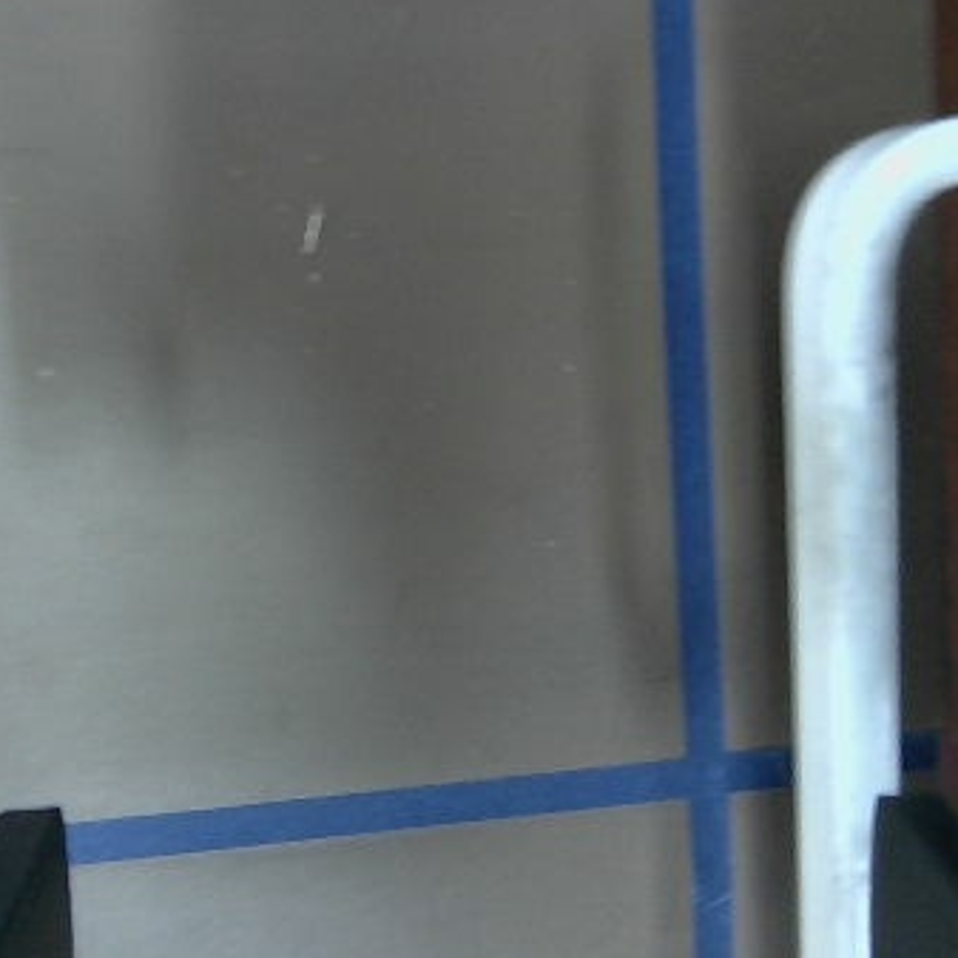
Would a 1.9 centimetres advance of the TCP along its approach vector fall short of the metal handle @ (x=851, y=524)? (yes/no)
Answer: yes
Give the up/down error between the gripper's forward axis and the metal handle @ (x=851, y=524), measured in the wrist camera view. Roughly is fine. Reply in plain English.
Answer: 3 centimetres up in the tool frame.
Figure out whether the metal handle @ (x=851, y=524) lies left or right of the hand. Reply in plain English.
Answer: Right, that's it.
